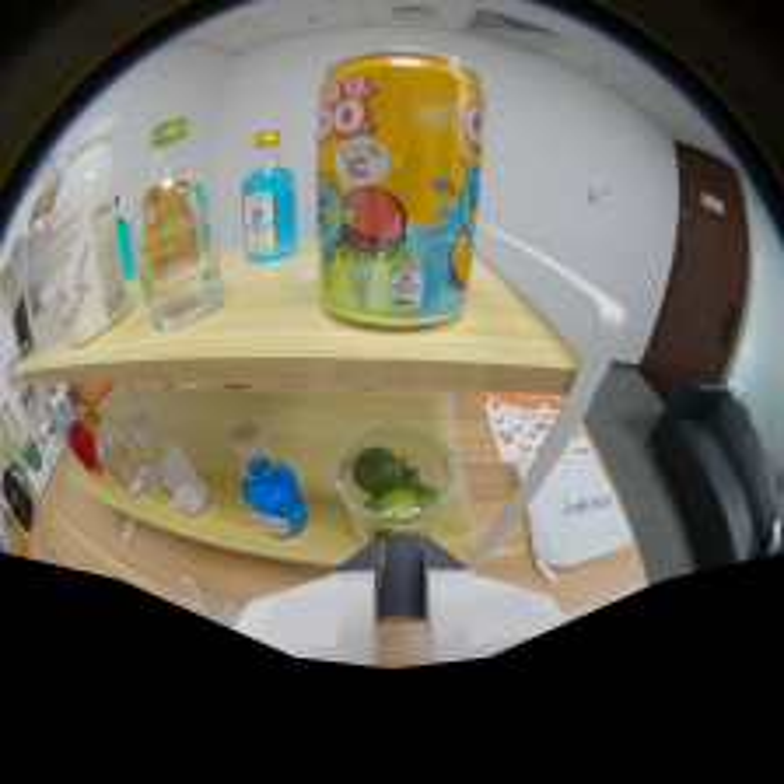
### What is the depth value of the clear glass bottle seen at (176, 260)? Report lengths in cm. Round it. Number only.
9

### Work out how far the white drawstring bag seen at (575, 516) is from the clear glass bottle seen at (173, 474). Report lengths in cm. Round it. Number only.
48

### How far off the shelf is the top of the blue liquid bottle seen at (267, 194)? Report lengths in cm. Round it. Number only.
8

